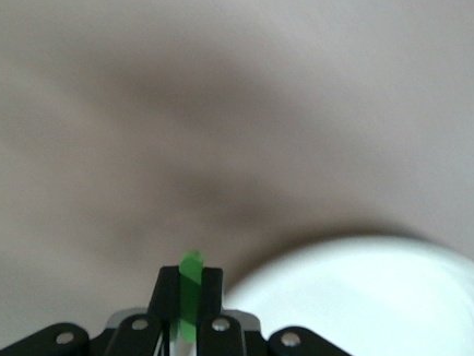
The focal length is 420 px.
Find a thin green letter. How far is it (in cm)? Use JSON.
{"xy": [191, 281], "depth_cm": 15.1}
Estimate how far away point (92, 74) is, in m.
0.220
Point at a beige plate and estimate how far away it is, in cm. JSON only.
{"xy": [392, 311], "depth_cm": 25.0}
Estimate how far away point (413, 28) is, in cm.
21.2
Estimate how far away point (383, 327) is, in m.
0.253
